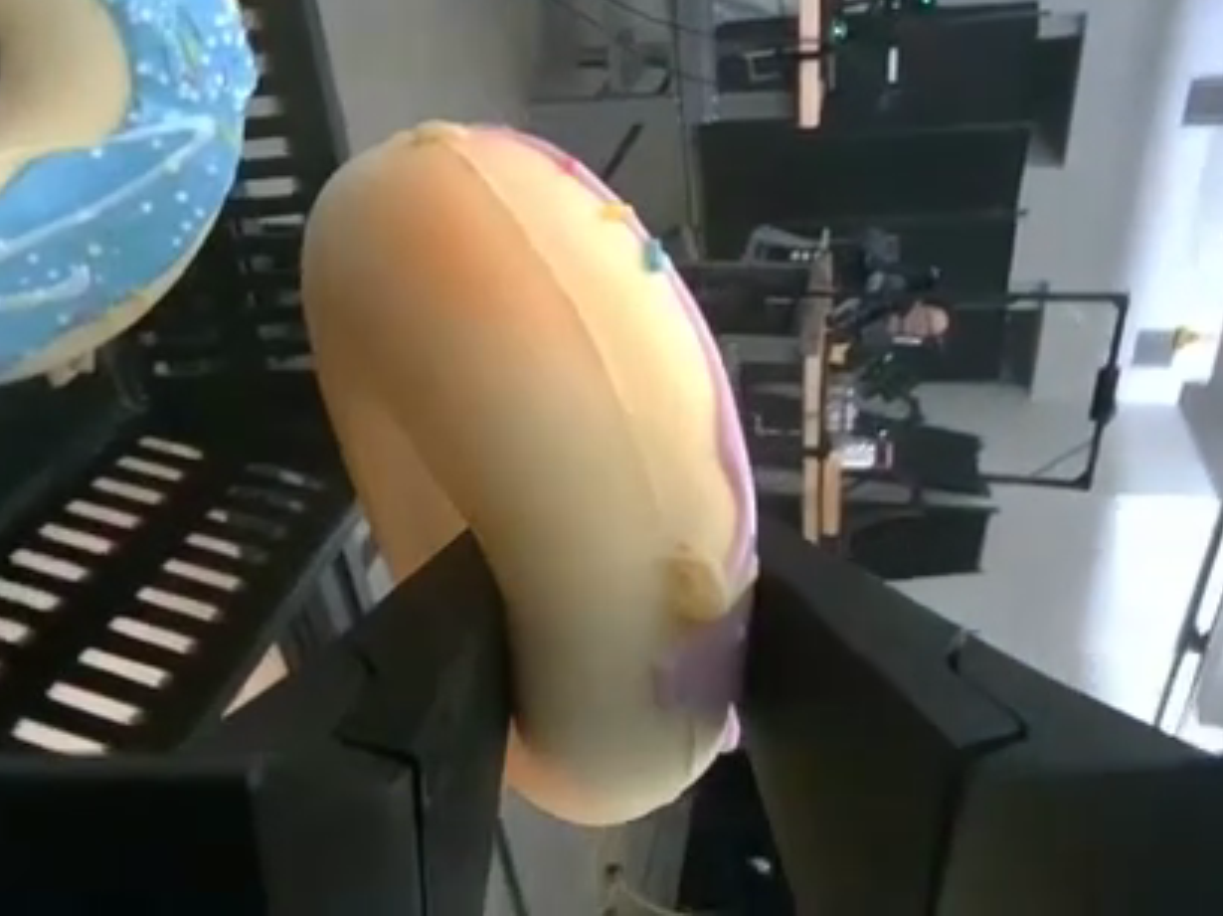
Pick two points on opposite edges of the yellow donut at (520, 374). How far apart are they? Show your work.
True size ≈ 7.0 cm
Edge pixels: (420, 127), (680, 791)
Size in the image = √((680 - 420)² + (791 - 127)²) = 713 px
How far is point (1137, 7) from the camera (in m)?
3.096
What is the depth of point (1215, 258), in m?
3.394
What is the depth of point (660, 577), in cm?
8.4
